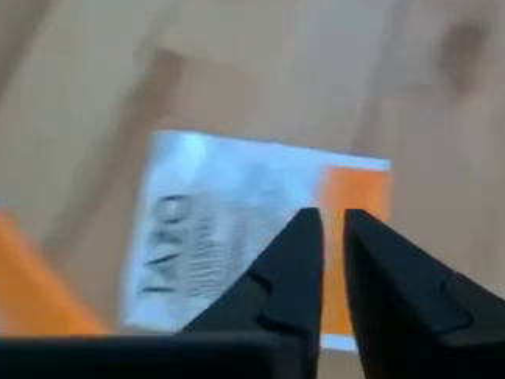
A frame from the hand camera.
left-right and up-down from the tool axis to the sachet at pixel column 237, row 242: left by 2.8 cm and down by 3.4 cm
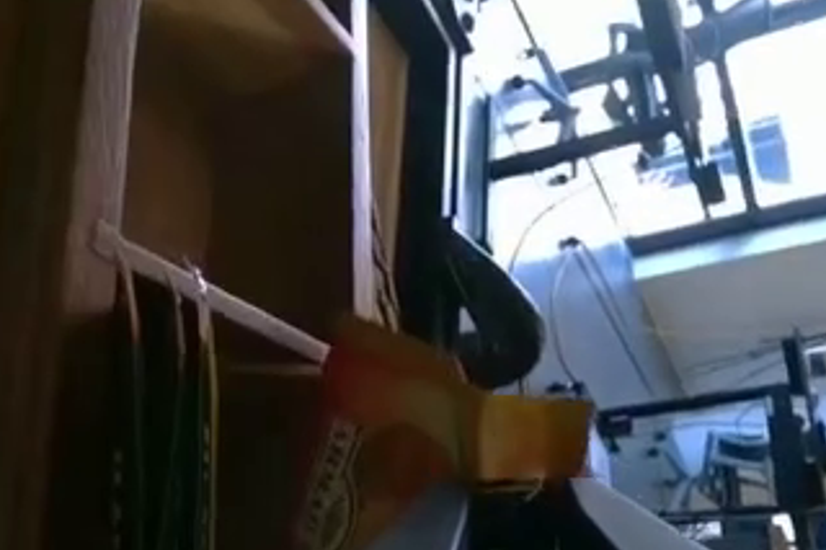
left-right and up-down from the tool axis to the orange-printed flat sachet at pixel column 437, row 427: left by 1.2 cm and up by 1.1 cm
